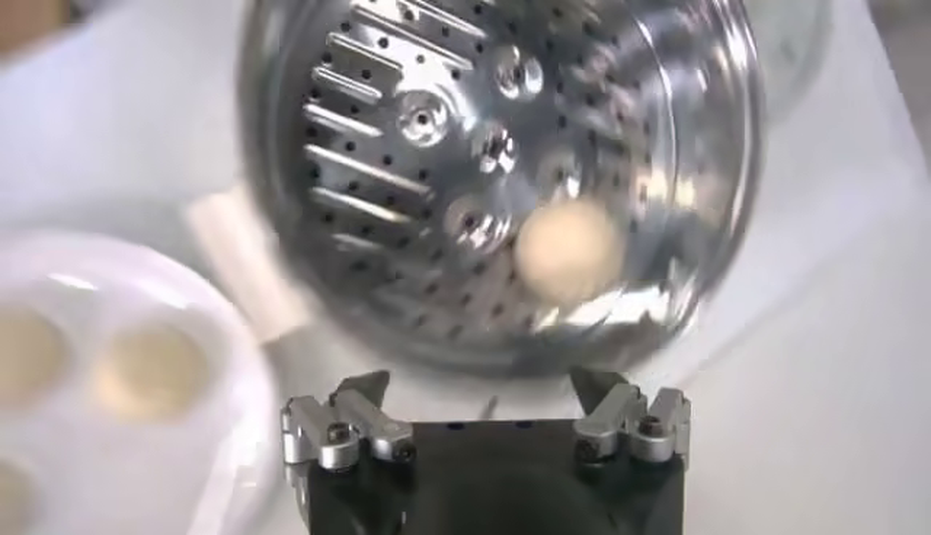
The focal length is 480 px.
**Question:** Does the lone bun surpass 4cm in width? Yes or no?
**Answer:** Yes

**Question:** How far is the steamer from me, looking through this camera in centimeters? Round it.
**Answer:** ~33cm

